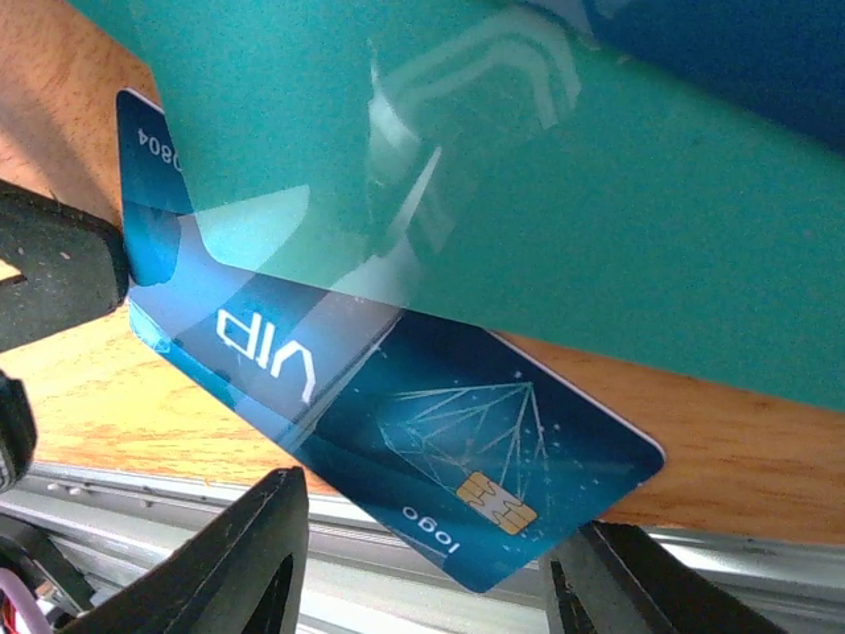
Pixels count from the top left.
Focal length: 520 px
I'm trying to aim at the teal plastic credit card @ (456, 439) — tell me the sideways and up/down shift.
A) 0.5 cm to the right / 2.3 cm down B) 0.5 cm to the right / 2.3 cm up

B

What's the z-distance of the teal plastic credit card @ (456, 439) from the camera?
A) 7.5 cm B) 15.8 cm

A

